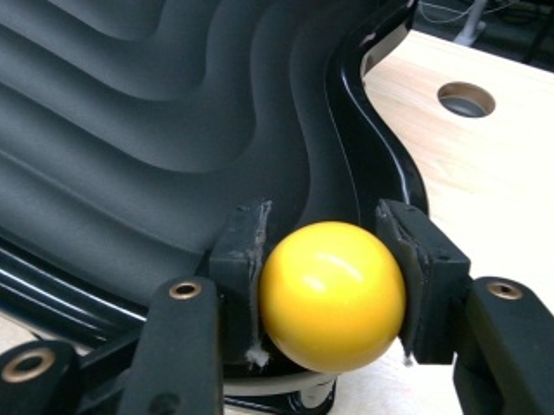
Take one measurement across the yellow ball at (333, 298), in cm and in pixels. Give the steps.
Real size ≈ 3.0 cm
Edges: (333, 222), (333, 372)
Size in pixels = 372 - 222 = 150 px
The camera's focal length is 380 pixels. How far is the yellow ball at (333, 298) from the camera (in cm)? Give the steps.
Distance from the camera = focal length × real size / size in pixels = 380 × 3.0 / 150 = 7.6 cm
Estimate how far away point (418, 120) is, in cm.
31.6
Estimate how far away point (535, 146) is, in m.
0.30
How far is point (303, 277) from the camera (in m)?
0.07
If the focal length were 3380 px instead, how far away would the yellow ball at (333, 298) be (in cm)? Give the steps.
Distance from the camera = focal length × real size / size in pixels = 3380 × 3.0 / 150 = 67.6 cm
